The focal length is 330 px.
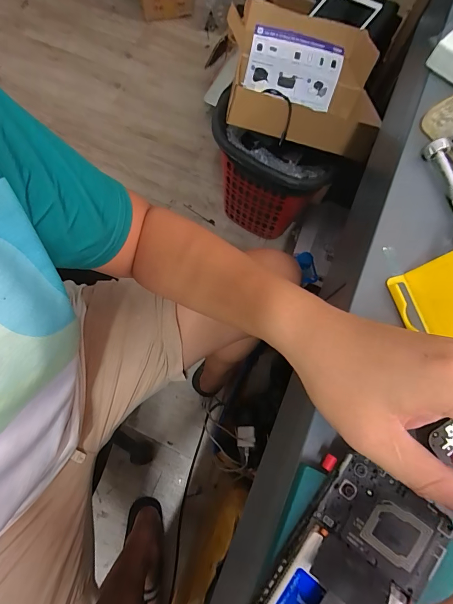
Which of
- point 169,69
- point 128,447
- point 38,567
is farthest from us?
point 169,69

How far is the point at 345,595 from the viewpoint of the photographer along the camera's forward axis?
19.1 cm

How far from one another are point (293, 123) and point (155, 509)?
3.066 feet

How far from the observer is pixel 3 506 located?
285 millimetres

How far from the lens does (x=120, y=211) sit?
0.315 metres

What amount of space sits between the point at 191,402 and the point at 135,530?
32.8 centimetres

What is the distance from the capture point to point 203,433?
0.900 meters

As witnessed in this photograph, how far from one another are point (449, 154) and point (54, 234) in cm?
35.4

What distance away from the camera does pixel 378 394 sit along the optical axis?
0.185 metres

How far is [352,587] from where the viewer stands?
0.631 feet

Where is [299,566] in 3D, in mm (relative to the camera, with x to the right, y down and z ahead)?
(42, 159, 196)

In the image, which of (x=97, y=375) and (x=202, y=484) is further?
(x=202, y=484)

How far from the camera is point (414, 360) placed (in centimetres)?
17.9

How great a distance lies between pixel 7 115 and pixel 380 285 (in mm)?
306

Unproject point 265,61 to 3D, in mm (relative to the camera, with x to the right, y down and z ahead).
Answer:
(80, -533, 753)

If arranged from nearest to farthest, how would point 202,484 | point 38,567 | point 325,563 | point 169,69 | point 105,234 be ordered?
1. point 325,563
2. point 105,234
3. point 38,567
4. point 202,484
5. point 169,69

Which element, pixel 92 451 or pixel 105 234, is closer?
pixel 105 234

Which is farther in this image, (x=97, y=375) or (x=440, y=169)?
(x=97, y=375)

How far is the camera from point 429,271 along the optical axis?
264mm

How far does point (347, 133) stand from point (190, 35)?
1.038m

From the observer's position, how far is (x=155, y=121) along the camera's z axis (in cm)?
120.9

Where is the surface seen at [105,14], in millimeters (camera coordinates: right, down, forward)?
(-533, -1226, 1386)

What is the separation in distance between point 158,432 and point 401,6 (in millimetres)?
1365
